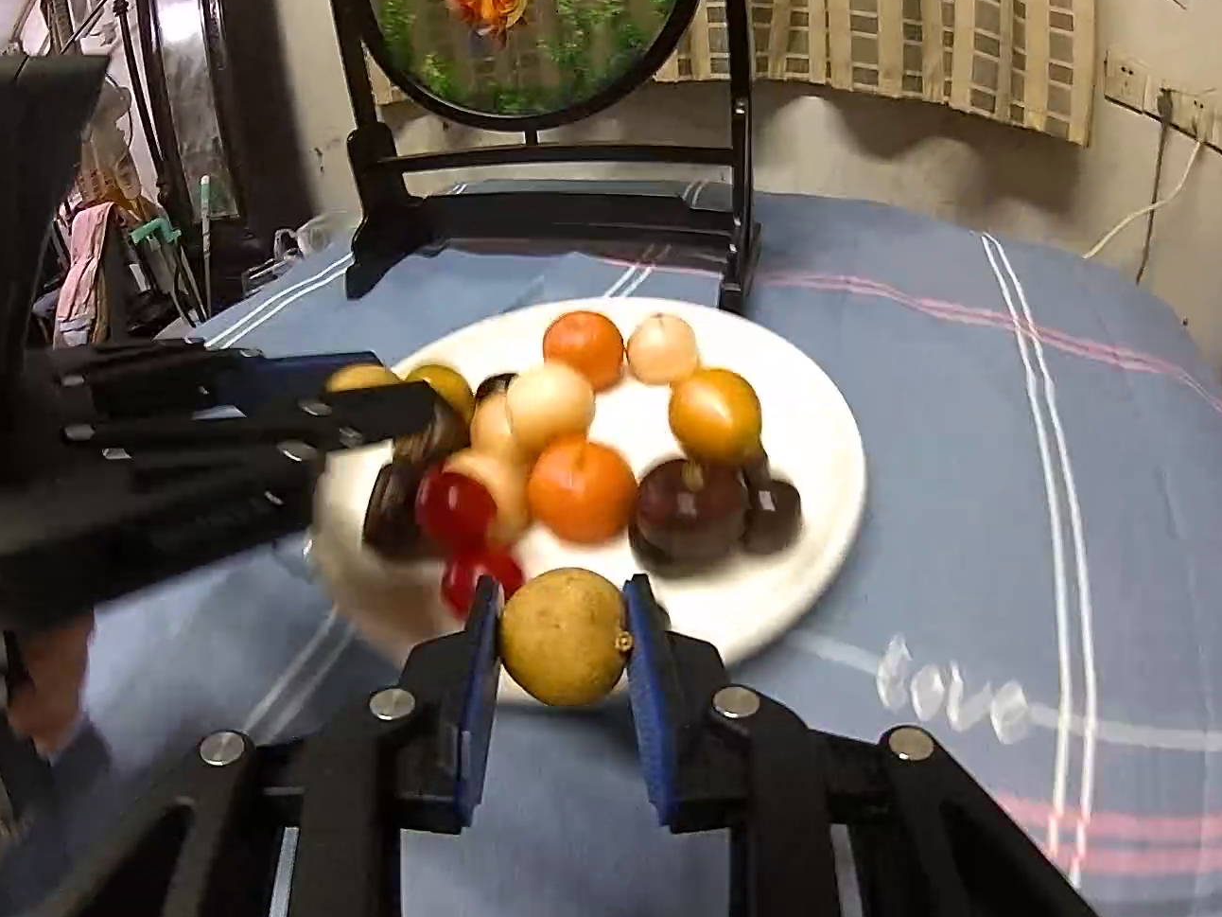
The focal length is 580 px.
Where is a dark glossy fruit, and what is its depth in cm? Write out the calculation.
Position in the image: (692, 504)
Edge pixels: (637, 503), (744, 520)
Size in the image = √((744 - 637)² + (520 - 503)²) = 108 px
Actual size ≈ 3.9 cm
Depth = focal length × actual size / size in the image = 580 × 3.9 / 108 = 20.9 cm
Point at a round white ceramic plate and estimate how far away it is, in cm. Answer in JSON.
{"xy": [808, 414], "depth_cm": 26.1}
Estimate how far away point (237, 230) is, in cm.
139.4
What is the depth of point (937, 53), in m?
0.60
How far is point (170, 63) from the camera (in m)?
1.16
